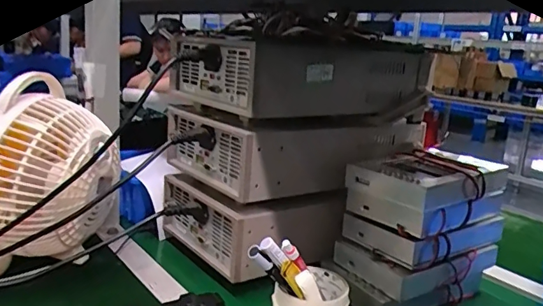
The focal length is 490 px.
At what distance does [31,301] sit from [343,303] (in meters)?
0.347

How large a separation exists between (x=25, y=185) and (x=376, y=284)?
42.5 cm

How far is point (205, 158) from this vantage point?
26.29 inches

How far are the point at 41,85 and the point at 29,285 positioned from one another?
24.4cm

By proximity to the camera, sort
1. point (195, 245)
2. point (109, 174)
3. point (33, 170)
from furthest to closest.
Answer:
point (195, 245) > point (109, 174) > point (33, 170)

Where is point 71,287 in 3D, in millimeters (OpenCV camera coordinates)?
(-228, 153, 561)

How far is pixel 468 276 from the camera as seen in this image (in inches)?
25.09

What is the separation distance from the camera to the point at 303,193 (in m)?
0.666

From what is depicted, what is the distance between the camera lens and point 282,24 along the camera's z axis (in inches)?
26.07

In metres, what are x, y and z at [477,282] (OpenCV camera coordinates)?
(0.280, 0.176, 0.668)

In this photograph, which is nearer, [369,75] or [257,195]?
[257,195]

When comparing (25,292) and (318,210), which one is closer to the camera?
(25,292)

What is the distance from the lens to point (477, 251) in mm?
644

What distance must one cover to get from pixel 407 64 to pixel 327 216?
9.96 inches

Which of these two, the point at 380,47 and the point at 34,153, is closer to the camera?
the point at 34,153

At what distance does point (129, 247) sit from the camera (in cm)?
68.2

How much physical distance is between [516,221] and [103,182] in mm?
774

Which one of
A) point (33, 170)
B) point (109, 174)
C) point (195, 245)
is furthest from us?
point (195, 245)

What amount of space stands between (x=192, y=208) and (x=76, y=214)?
152 millimetres

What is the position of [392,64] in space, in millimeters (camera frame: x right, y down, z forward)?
(173, -128, 706)

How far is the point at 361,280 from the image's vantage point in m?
0.618

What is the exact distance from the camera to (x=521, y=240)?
2.979ft

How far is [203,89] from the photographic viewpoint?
2.193 ft
